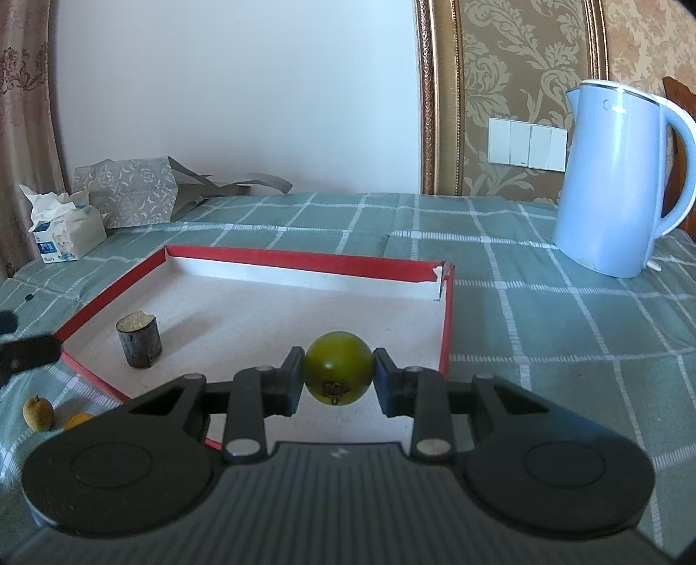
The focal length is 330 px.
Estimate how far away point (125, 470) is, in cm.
4.2
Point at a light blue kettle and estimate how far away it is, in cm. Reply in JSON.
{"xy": [610, 224], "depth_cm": 27.9}
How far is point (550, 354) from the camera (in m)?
0.211
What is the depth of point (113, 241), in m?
0.479
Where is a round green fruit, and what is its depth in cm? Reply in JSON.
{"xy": [339, 363], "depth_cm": 12.2}
